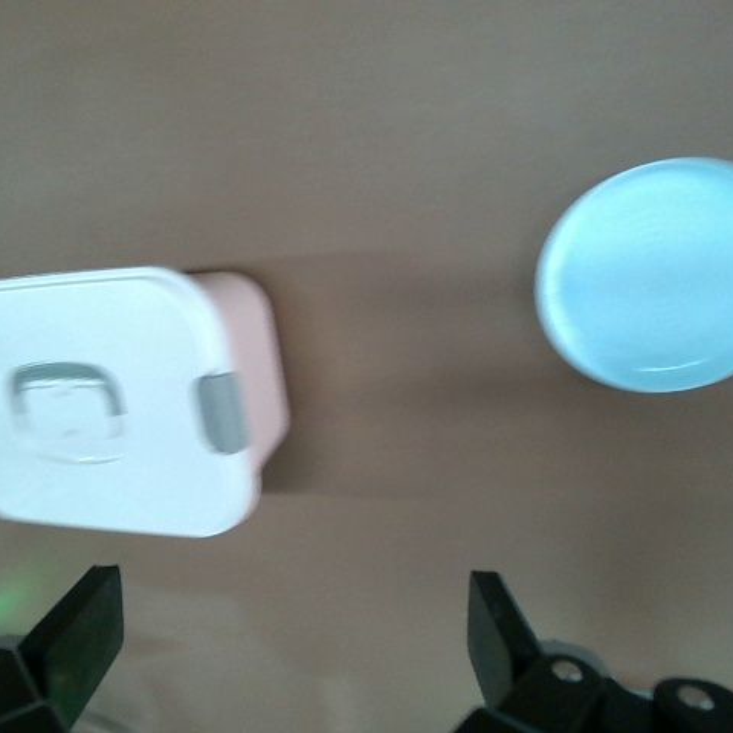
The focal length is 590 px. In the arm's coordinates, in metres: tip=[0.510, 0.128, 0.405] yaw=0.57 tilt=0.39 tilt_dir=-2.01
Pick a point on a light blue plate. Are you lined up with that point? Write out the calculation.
Light blue plate: at (674, 274)
Going straight down, the gripper lands at: (471, 298)
Error right in the image ≈ 0.159 m
Error up in the image ≈ 0.030 m
Image right, in the arm's axes = (cos(yaw), sin(yaw)) = (cos(0.57), sin(0.57)) = (0.842, 0.540)
Image up, in the arm's axes = (-sin(yaw), cos(yaw)) = (-0.540, 0.842)
Move = error right × image right + error up × image up = 0.159 × (0.842, 0.540) + 0.030 × (-0.540, 0.842) = (0.118, 0.111) m
Goal = tip + move = (0.510, 0.128) + (0.118, 0.111) = (0.628, 0.239) m
Length of the move = √(0.118² + 0.111²) = 0.162 m
Lined up (within 0.02 m)? 0.162 ≥ 0.02, so no
